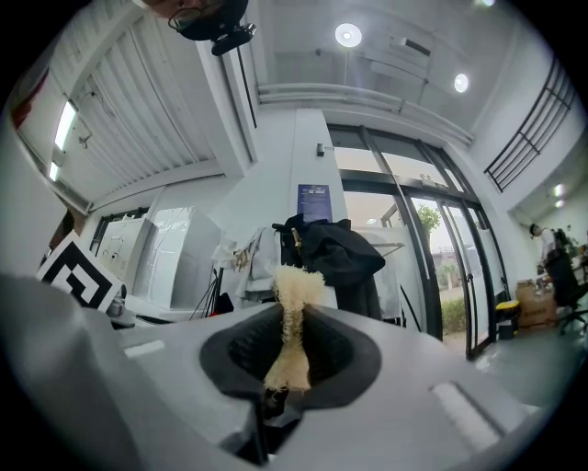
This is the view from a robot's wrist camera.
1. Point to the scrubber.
(x=294, y=295)
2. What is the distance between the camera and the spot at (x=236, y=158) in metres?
About 1.25 m
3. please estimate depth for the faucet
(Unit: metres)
Faucet not visible
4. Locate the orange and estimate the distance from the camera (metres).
No orange in view
